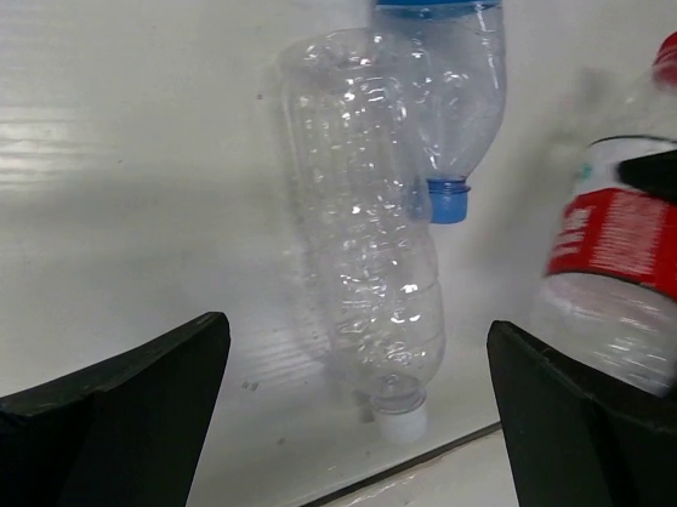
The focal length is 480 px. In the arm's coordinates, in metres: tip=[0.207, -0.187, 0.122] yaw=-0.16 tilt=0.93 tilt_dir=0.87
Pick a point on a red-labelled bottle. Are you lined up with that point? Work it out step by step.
Red-labelled bottle: at (616, 251)
Spot straight below the gripper: (240, 282)
Offset right in the picture ≈ 0.144 m
Offset up in the picture ≈ 0.018 m
Picture right, in the arm's axes = (cos(yaw), sin(yaw)) = (cos(-0.16), sin(-0.16)) = (0.987, -0.159)
Picture up, in the arm's axes = (-sin(yaw), cos(yaw)) = (0.159, 0.987)
Move = offset right * picture right + offset up * picture up = 0.144 * (0.987, -0.159) + 0.018 * (0.159, 0.987) = (0.145, -0.005) m
Target = tip + move = (0.207, -0.187) + (0.145, -0.005) = (0.352, -0.192) m
Length of the move = sqrt(0.145^2 + (-0.005)^2) = 0.145 m
Lined up (within 0.02 m)? 0.145 >= 0.02, so no
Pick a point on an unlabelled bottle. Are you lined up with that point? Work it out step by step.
Unlabelled bottle: at (362, 233)
Spot straight below the gripper: (240, 282)
Offset right in the picture ≈ 0.064 m
Offset up in the picture ≈ 0.024 m
Picture right, in the arm's axes = (cos(yaw), sin(yaw)) = (cos(-0.16), sin(-0.16)) = (0.987, -0.159)
Picture up, in the arm's axes = (-sin(yaw), cos(yaw)) = (0.159, 0.987)
Move = offset right * picture right + offset up * picture up = 0.064 * (0.987, -0.159) + 0.024 * (0.159, 0.987) = (0.067, 0.014) m
Target = tip + move = (0.207, -0.187) + (0.067, 0.014) = (0.274, -0.173) m
Length of the move = sqrt(0.067^2 + 0.014^2) = 0.068 m
Lined up (within 0.02 m)? 0.068 >= 0.02, so no
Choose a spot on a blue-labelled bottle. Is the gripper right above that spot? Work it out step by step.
Blue-labelled bottle: at (447, 89)
Spot straight below the gripper: (240, 282)
Offset right in the picture ≈ 0.102 m
Offset up in the picture ≈ 0.102 m
Picture right, in the arm's axes = (cos(yaw), sin(yaw)) = (cos(-0.16), sin(-0.16)) = (0.987, -0.159)
Picture up, in the arm's axes = (-sin(yaw), cos(yaw)) = (0.159, 0.987)
Move = offset right * picture right + offset up * picture up = 0.102 * (0.987, -0.159) + 0.102 * (0.159, 0.987) = (0.117, 0.084) m
Target = tip + move = (0.207, -0.187) + (0.117, 0.084) = (0.324, -0.103) m
Length of the move = sqrt(0.117^2 + 0.084^2) = 0.144 m
Lined up (within 0.02 m)? 0.144 >= 0.02, so no
